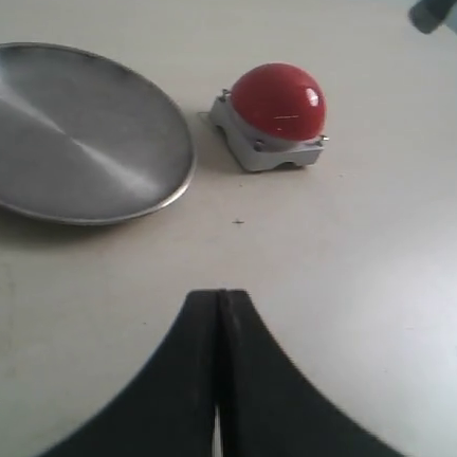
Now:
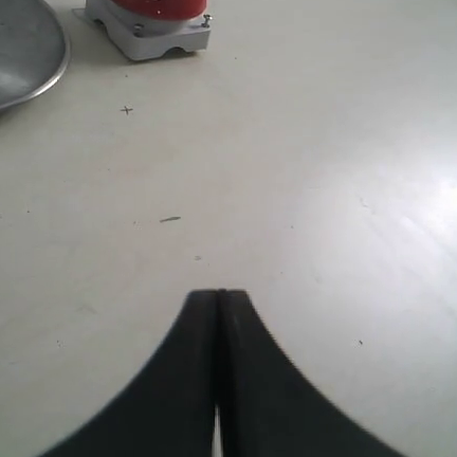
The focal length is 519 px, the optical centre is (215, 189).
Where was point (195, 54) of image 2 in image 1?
[303, 168]
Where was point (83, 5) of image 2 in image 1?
[208, 110]
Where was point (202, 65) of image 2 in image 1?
[310, 179]
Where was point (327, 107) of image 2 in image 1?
[428, 237]
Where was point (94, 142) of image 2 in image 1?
[209, 255]
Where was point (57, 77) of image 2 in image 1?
[184, 188]
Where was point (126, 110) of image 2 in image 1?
[238, 223]
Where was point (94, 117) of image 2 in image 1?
[210, 228]
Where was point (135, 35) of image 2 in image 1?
[255, 149]
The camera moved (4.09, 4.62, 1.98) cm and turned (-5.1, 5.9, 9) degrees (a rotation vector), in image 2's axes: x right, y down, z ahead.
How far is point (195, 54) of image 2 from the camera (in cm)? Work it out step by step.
In image 1: (303, 168)
Lens distortion: small
Corrected for the turn = (303, 168) rotated by (5.1, -5.9, -9) degrees = (242, 113)
Parallax in y = 113 − 54 = 59 px
Pixels from centre = 113 − 189 = -76 px
Depth = (focal length × move down − pixels from centre × move ahead) ÷ parallax = (519 × 4.62 − (-76) × 1.98) ÷ 59 = (2397.78 − (-150.48)) ÷ 59 = 2548.26 ÷ 59 = 43.2 cm
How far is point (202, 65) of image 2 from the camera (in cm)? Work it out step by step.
In image 1: (310, 179)
Lens distortion: small
Corrected for the turn = (310, 179) rotated by (5.1, -5.9, -9) degrees = (250, 123)
Parallax in y = 123 − 65 = 58 px
Pixels from centre = 123 − 189 = -66 px
Depth = (focal length × move down − pixels from centre × move ahead) ÷ parallax = (519 × 4.62 − (-66) × 1.98) ÷ 58 = (2397.78 − (-130.68)) ÷ 58 = 2528.46 ÷ 58 = 43.6 cm
